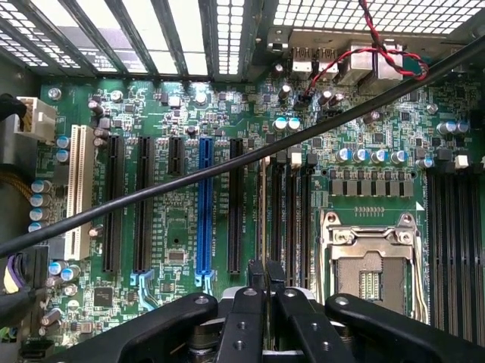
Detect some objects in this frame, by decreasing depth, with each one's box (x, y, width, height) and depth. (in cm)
silver capacitor: [436, 121, 21, 14]; 21.4 cm
green motherboard: [36, 77, 447, 272]; 21.4 cm
black expansion slot: [427, 170, 58, 176]; 21.1 cm
silver capacitor: [390, 150, 17, 14]; 20.9 cm
silver capacitor: [371, 150, 15, 13]; 20.8 cm
silver capacitor: [335, 148, 16, 15]; 20.7 cm
silver capacitor: [278, 84, 13, 17]; 20.6 cm
black expansion slot: [299, 154, 18, 135]; 20.5 cm
black expansion slot: [227, 138, 17, 137]; 20.4 cm
silver capacitor: [318, 91, 14, 16]; 20.4 cm
black expansion slot: [167, 136, 18, 39]; 20.0 cm
black memory slot: [133, 137, 22, 136]; 19.9 cm
black expansion slot: [102, 135, 22, 138]; 19.9 cm
black expansion slot: [270, 151, 16, 111]; 19.5 cm
blue expansion slot: [195, 138, 19, 154]; 19.3 cm
silver capacitor: [31, 179, 21, 15]; 19.2 cm
silver capacitor: [41, 308, 21, 18]; 19.1 cm
white expansion slot: [64, 126, 31, 134]; 18.9 cm

